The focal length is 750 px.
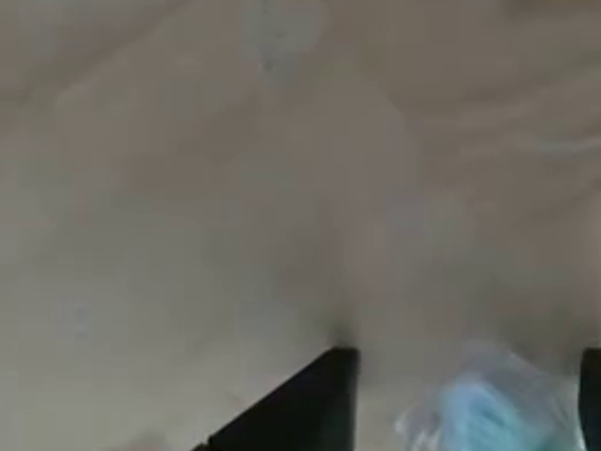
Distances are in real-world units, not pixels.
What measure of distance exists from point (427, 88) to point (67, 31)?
0.038 m

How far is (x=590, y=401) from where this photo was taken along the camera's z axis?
0.096 meters

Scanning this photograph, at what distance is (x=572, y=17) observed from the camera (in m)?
0.075

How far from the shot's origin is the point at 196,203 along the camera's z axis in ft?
0.302

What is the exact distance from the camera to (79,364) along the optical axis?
0.109m

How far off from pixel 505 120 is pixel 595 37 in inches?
0.51

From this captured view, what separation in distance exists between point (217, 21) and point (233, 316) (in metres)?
0.040

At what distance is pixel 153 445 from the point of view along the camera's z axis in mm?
118

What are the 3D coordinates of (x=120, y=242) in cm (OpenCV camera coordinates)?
(-2.2, 0.2, 9.6)

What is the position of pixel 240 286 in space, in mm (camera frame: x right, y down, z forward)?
(-7, 8, 99)

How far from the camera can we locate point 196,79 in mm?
83

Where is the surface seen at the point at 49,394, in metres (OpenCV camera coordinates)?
(-0.036, 0.025, 0.113)

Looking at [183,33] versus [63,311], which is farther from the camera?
[63,311]

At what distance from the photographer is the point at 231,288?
0.099 m

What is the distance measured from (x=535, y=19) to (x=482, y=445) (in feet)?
0.221

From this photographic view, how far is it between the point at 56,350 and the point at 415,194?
0.181 ft

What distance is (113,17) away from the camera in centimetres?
8.0

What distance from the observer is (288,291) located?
0.324 feet
